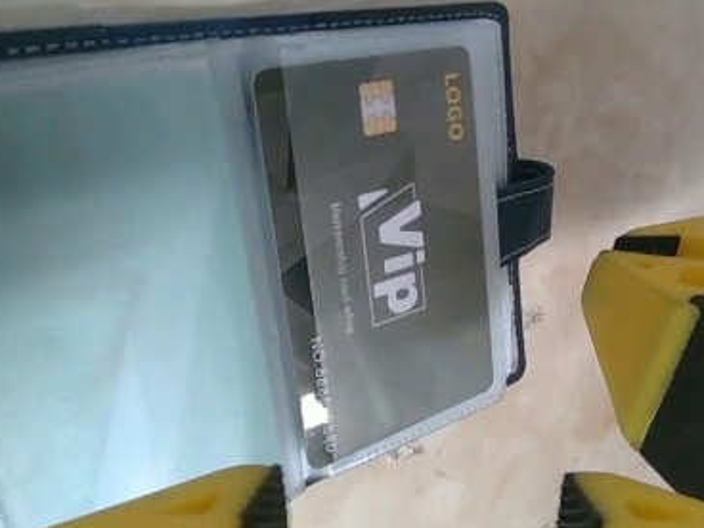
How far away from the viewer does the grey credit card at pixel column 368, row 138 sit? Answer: 16 cm
